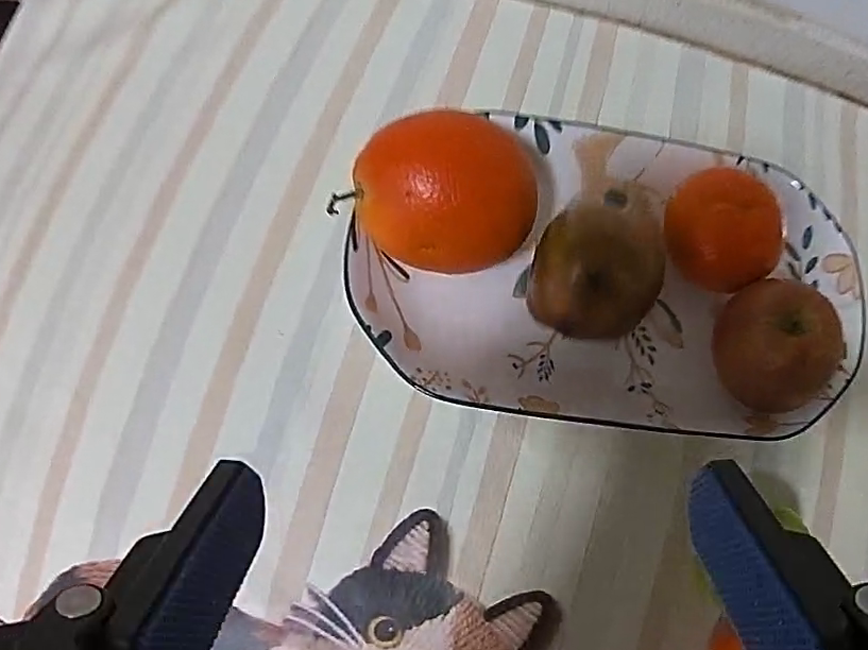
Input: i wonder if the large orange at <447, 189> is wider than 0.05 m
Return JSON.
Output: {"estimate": true}
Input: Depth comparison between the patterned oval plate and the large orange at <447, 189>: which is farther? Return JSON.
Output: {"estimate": "patterned oval plate"}
